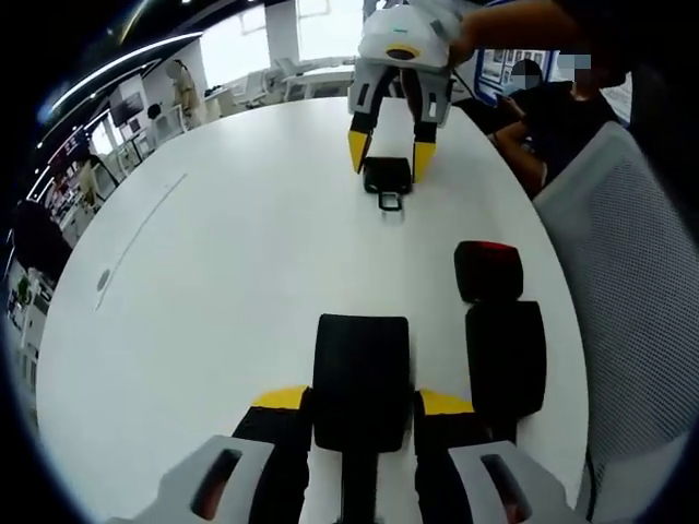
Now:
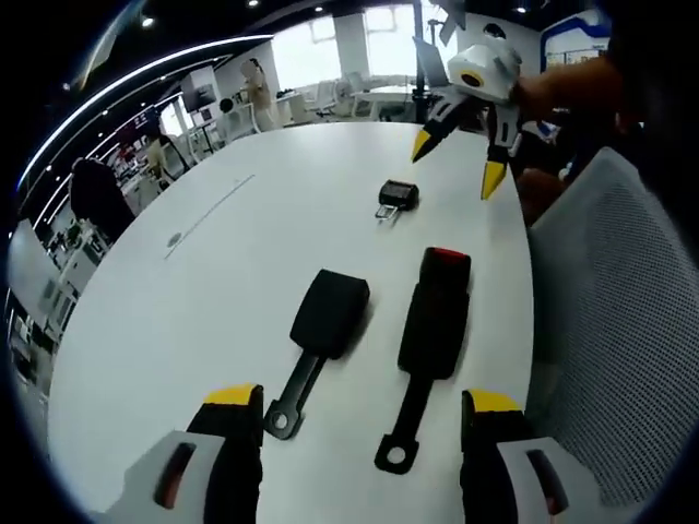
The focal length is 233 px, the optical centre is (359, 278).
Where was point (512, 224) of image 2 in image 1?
[519, 199]
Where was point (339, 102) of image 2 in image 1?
[268, 92]
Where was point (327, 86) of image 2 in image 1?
[256, 77]
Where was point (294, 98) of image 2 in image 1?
[222, 94]
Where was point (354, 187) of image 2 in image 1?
[322, 169]
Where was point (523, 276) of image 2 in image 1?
[552, 260]
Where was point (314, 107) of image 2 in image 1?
[243, 100]
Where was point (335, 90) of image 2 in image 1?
[265, 79]
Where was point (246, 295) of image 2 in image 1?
[210, 360]
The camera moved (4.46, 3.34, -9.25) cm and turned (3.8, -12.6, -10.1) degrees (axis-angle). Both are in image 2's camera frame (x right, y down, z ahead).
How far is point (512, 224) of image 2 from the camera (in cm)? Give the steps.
In image 1: (519, 199)
Lens distortion: too large to triangulate
Depth by eye ≈ 28.3 cm
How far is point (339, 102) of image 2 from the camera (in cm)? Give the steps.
In image 1: (268, 92)
Lens distortion: too large to triangulate
Depth by eye ≈ 277.1 cm
